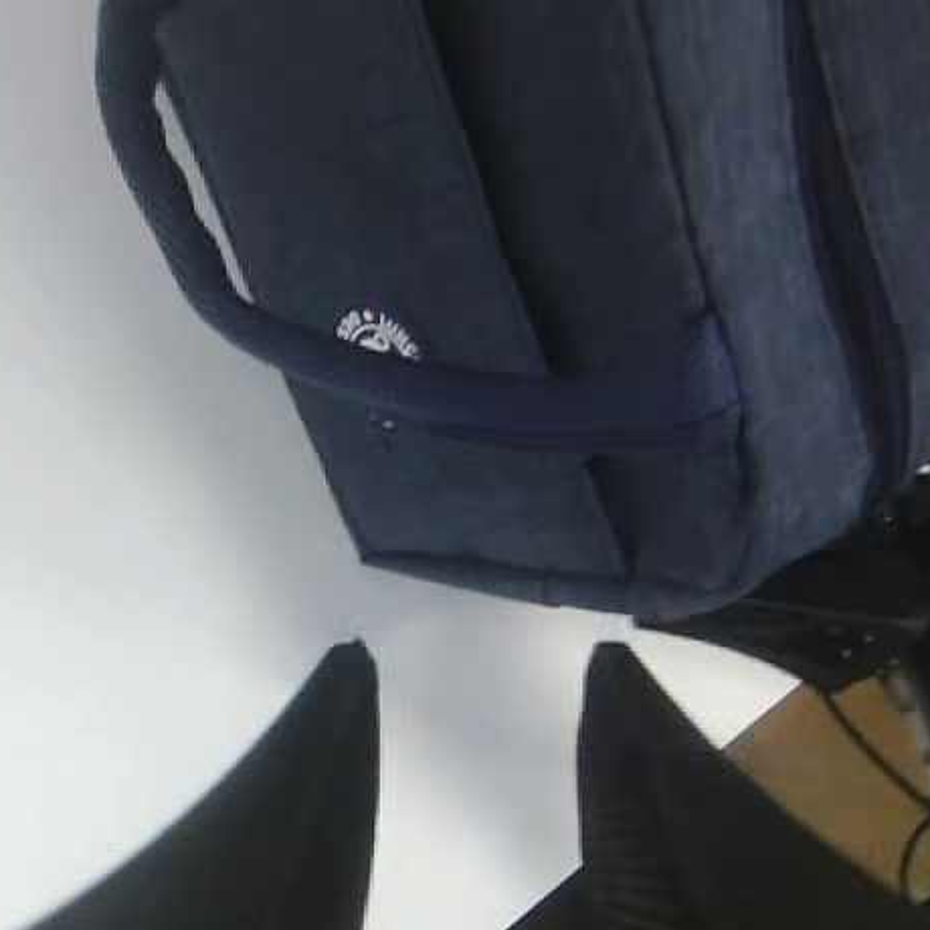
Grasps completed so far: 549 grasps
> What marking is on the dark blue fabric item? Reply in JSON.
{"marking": "round logo with white lettering", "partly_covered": true}
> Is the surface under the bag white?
Yes, it's white.
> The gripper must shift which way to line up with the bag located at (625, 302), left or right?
Right.
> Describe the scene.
A dark blue fabric bag with a padded handle lies on a smooth white surface. Two dark gripper fingers reach in from the bottom edge. At the lower right there are black objects, a thin dark cable and a brown area.
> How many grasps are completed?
549 grasps
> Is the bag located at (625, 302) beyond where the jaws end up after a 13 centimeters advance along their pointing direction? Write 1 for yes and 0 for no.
0
